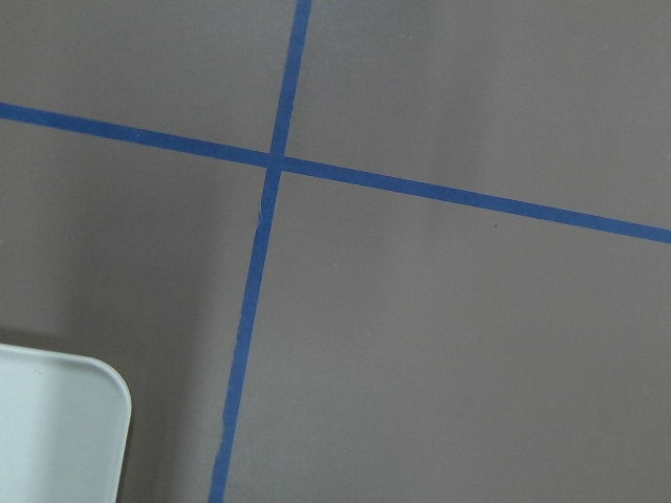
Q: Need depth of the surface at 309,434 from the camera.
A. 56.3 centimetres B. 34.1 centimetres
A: B.
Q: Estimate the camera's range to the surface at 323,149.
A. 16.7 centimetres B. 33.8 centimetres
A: B.
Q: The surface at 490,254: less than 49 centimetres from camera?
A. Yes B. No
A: A.
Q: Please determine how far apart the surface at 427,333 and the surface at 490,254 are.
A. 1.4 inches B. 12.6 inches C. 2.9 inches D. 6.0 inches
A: C.
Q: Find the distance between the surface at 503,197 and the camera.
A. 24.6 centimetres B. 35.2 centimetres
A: B.
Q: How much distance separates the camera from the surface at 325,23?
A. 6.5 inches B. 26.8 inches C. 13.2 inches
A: C.
